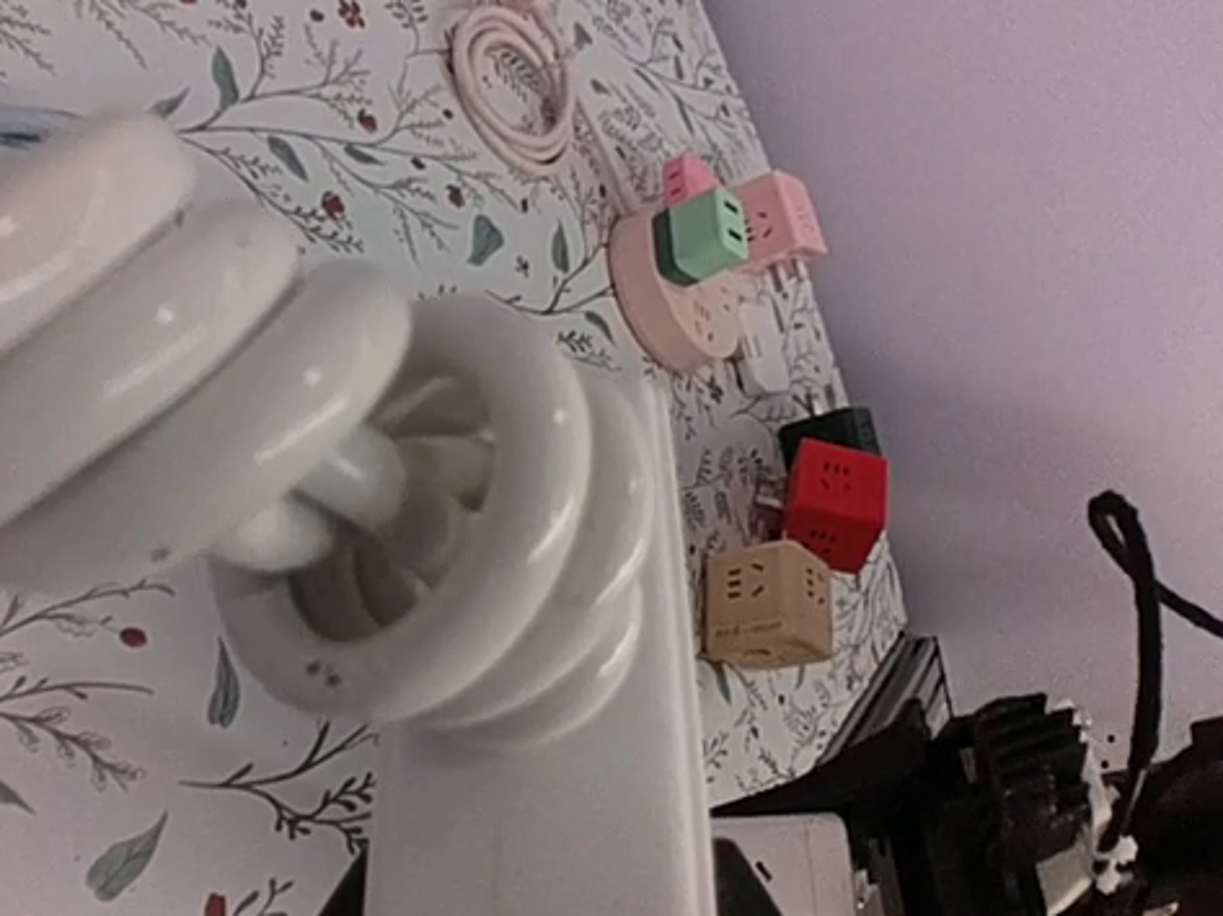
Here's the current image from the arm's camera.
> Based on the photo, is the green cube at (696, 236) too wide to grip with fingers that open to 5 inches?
No
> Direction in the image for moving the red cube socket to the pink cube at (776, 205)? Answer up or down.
Up
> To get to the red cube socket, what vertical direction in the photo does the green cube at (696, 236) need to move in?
Down
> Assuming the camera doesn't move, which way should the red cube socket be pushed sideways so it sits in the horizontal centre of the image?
Left
